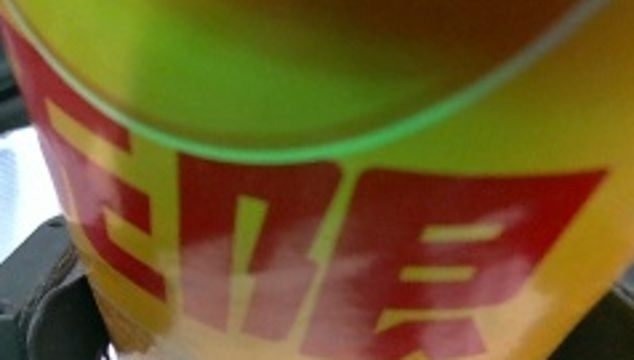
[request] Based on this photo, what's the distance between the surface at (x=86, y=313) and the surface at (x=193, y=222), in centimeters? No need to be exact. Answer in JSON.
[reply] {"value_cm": 4}
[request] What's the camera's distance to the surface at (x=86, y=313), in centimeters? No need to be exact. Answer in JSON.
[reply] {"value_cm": 8}
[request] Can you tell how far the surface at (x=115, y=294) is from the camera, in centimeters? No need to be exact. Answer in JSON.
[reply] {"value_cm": 6}
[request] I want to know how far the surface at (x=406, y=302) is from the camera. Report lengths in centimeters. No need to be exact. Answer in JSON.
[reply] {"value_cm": 5}
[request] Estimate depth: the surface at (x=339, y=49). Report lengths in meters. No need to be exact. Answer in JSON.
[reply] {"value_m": 0.04}
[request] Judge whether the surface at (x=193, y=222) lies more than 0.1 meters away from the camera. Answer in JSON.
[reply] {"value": false}
